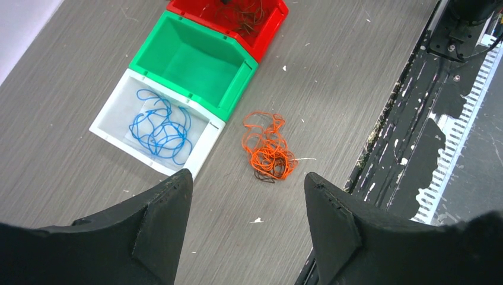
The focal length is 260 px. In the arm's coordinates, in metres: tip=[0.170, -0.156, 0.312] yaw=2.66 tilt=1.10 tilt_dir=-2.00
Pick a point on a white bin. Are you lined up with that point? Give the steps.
White bin: pixel (123, 107)
Going straight down, the gripper lands at: (269, 194)
Offset right in the picture: about -0.246 m
Offset up in the picture: about 0.145 m
Picture right, in the arm's axes = (cos(yaw), sin(yaw)) = (cos(2.66), sin(2.66)) = (-0.886, 0.463)
Picture up, in the arm's axes = (-sin(yaw), cos(yaw)) = (-0.463, -0.886)
Move = offset right * picture right + offset up * picture up = -0.246 * (-0.886, 0.463) + 0.145 * (-0.463, -0.886) = (0.151, -0.242) m
Target = tip + move = (0.170, -0.156) + (0.151, -0.242) = (0.321, -0.398) m
Distance to move = sqrt(0.151^2 + (-0.242)^2) = 0.285 m
Lined up (within 0.02 m)? 0.285 >= 0.02, so no
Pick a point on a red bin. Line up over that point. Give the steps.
Red bin: pixel (248, 20)
Going straight down, the gripper lands at: (269, 194)
Offset right in the picture: about -0.034 m
Offset up in the picture: about 0.334 m
Picture right, in the arm's axes = (cos(yaw), sin(yaw)) = (cos(2.66), sin(2.66)) = (-0.886, 0.463)
Picture up, in the arm's axes = (-sin(yaw), cos(yaw)) = (-0.463, -0.886)
Move = offset right * picture right + offset up * picture up = -0.034 * (-0.886, 0.463) + 0.334 * (-0.463, -0.886) = (-0.125, -0.312) m
Target = tip + move = (0.170, -0.156) + (-0.125, -0.312) = (0.045, -0.468) m
Distance to move = sqrt((-0.125)^2 + (-0.312)^2) = 0.336 m
Lined up before moving (within 0.02 m)? 0.336 >= 0.02, so no
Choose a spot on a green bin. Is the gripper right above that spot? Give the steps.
Green bin: pixel (189, 57)
Going straight down, the gripper lands at: (269, 194)
Offset right in the picture: about -0.151 m
Offset up in the picture: about 0.262 m
Picture right, in the arm's axes = (cos(yaw), sin(yaw)) = (cos(2.66), sin(2.66)) = (-0.886, 0.463)
Picture up, in the arm's axes = (-sin(yaw), cos(yaw)) = (-0.463, -0.886)
Move = offset right * picture right + offset up * picture up = -0.151 * (-0.886, 0.463) + 0.262 * (-0.463, -0.886) = (0.012, -0.302) m
Target = tip + move = (0.170, -0.156) + (0.012, -0.302) = (0.182, -0.458) m
Distance to move = sqrt(0.012^2 + (-0.302)^2) = 0.302 m
Lined up (within 0.02 m)? 0.302 >= 0.02, so no
